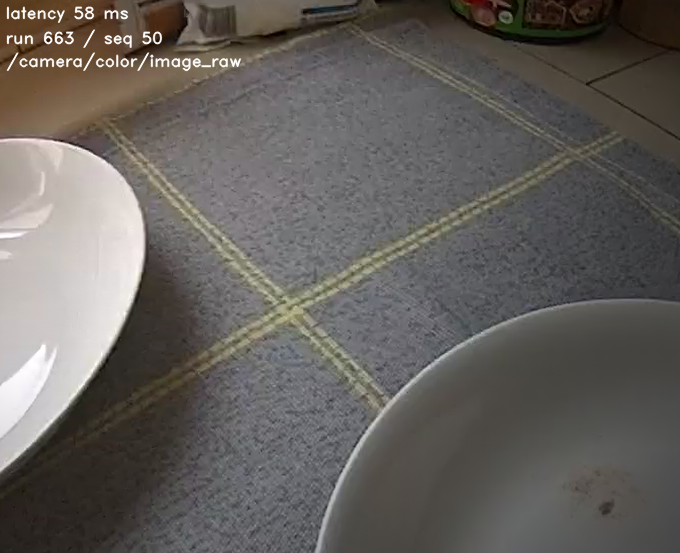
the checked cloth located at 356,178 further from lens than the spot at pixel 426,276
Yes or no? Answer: Yes
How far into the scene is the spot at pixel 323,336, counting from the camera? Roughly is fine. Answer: 250 mm
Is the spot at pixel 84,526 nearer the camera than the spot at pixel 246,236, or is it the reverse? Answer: The spot at pixel 84,526
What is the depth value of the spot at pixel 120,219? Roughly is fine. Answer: 254 mm
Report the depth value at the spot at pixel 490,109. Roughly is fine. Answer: 342 mm
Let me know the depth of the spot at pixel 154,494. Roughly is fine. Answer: 210 mm
